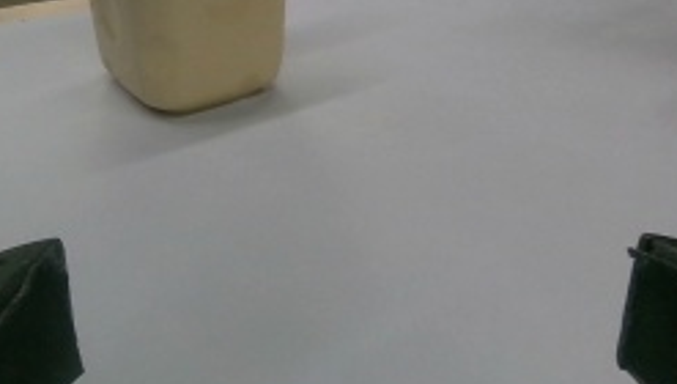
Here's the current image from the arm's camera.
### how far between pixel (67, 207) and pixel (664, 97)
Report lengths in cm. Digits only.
32.7

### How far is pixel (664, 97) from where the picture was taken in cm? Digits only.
35.9

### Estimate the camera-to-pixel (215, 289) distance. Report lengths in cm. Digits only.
20.2

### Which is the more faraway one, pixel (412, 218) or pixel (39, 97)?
pixel (39, 97)

